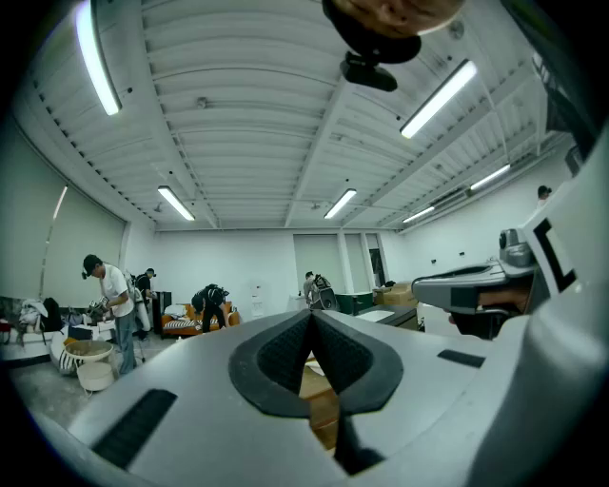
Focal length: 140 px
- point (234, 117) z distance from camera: 4 ft
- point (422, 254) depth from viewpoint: 15 ft
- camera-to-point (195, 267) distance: 10 ft
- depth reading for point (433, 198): 10 ft
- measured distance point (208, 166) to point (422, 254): 22 ft
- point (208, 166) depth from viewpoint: 6 ft
